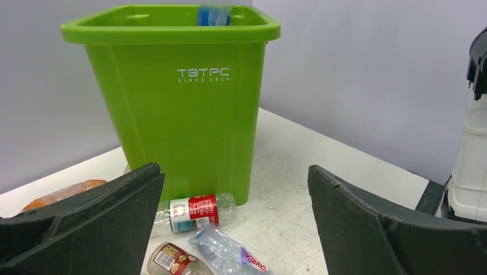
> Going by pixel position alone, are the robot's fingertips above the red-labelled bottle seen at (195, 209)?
Yes
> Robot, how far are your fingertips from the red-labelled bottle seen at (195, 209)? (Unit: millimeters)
353 mm
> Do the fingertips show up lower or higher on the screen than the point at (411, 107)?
Lower
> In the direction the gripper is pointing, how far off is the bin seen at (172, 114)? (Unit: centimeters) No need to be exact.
20 cm
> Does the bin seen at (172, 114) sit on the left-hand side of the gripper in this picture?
Yes
